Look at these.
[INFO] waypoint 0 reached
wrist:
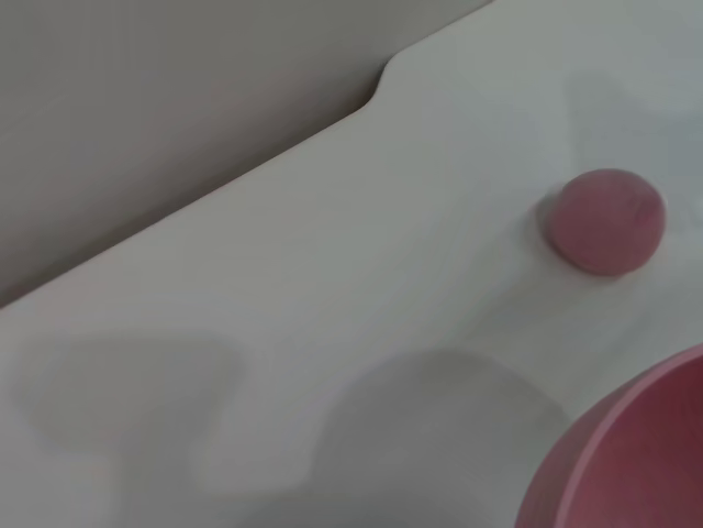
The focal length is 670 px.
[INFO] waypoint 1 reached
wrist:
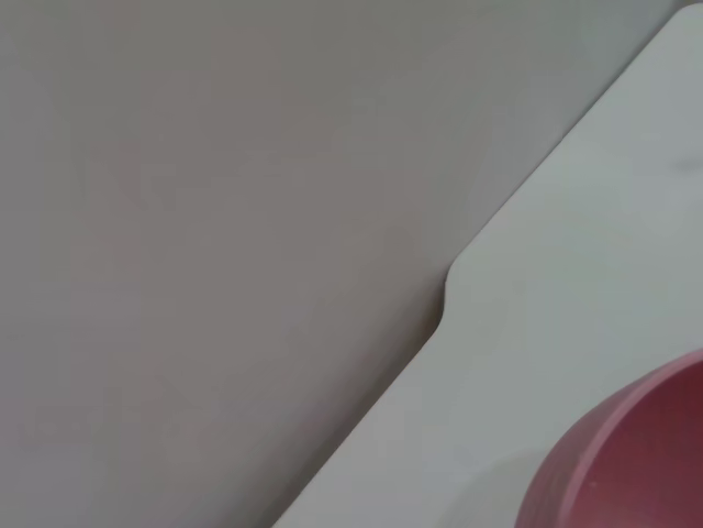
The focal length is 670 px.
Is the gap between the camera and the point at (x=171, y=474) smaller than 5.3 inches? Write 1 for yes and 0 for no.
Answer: 0
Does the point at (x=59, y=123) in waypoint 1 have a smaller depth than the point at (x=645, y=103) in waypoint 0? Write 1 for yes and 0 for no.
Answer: 1
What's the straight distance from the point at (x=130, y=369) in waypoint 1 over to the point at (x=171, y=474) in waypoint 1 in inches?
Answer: 2.8 inches
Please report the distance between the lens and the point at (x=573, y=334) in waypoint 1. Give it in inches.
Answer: 15.4 inches
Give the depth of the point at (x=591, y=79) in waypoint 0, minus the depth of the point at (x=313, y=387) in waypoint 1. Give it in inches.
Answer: 4.1 inches
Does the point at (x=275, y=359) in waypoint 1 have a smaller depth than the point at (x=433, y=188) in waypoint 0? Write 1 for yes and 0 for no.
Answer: 1
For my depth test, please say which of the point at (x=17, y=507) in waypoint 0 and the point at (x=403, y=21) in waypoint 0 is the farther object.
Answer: the point at (x=403, y=21) in waypoint 0
